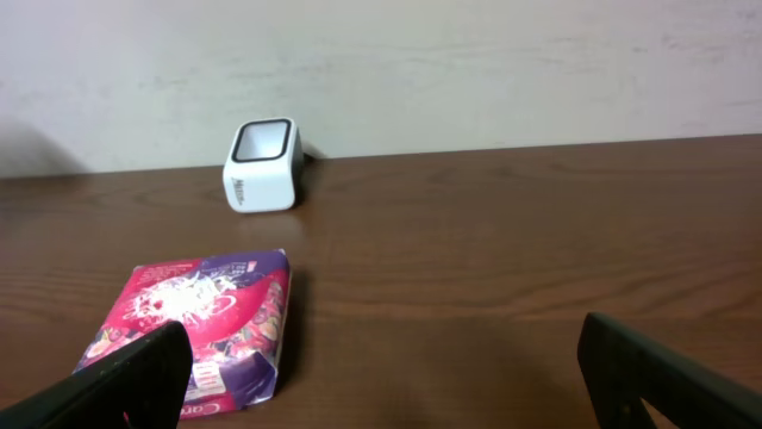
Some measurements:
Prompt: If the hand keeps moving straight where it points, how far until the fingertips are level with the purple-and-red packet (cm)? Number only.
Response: 15.5

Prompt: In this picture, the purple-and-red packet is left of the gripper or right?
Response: left

